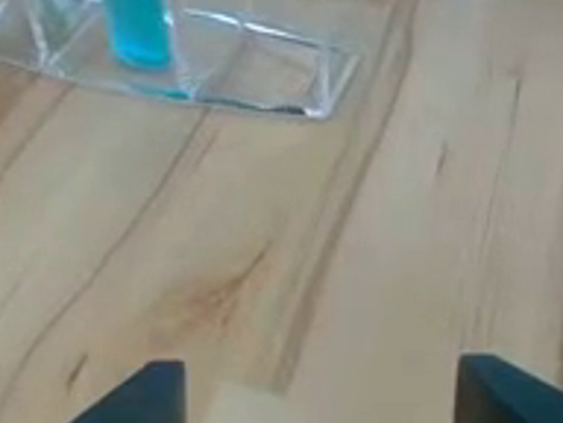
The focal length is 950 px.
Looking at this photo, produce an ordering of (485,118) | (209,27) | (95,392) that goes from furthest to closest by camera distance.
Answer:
1. (209,27)
2. (485,118)
3. (95,392)

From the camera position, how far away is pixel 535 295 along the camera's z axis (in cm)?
30.9

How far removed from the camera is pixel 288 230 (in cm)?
33.6

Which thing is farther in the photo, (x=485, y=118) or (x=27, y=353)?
(x=485, y=118)

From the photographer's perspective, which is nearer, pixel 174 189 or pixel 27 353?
pixel 27 353

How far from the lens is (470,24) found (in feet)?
1.38

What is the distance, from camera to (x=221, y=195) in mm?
350

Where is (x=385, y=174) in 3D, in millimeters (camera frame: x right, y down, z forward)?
(38, -14, 354)

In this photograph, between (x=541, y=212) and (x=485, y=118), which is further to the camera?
(x=485, y=118)

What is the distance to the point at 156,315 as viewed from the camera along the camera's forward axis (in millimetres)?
310

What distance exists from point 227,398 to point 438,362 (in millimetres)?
65

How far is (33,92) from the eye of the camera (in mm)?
400

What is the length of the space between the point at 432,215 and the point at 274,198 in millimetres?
57

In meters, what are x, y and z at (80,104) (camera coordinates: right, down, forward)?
(-0.084, -0.045, 0.394)

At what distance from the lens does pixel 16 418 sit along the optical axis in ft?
0.93

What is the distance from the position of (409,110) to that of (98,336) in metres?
0.15

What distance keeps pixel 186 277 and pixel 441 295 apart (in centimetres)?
8.5

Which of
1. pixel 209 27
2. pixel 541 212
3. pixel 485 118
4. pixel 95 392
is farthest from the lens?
pixel 209 27

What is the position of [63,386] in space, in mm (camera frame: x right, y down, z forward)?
(-68, 54, 291)

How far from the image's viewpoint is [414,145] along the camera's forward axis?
14.37 inches

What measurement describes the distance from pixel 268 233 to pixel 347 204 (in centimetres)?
3.1

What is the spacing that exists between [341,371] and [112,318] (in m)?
0.08

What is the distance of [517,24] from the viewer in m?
0.42
